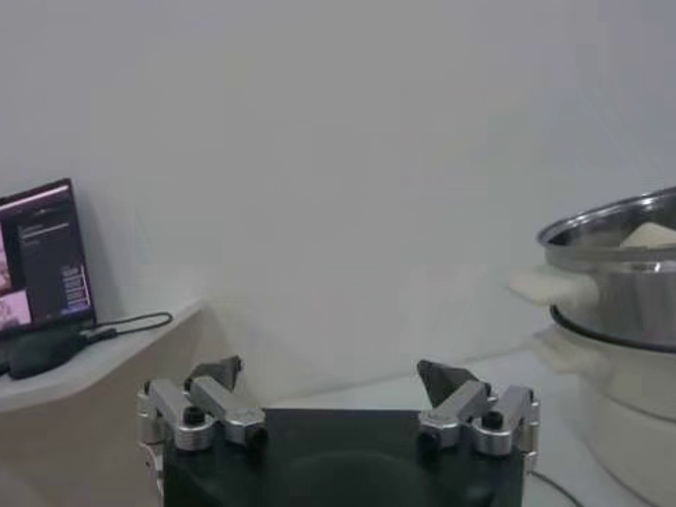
Q1. Need depth of the surface at (76,149) from the camera. Tell me briefly.
A1. Relative to the camera, the surface at (76,149) sits at a depth of 750mm.

Q2. Need depth of the surface at (61,237) from the camera. Tell me briefly.
A2. Relative to the camera, the surface at (61,237) sits at a depth of 738mm.

Q3. Need depth of the surface at (125,153) from the camera. Tell me briefly.
A3. Relative to the camera, the surface at (125,153) sits at a depth of 742mm.

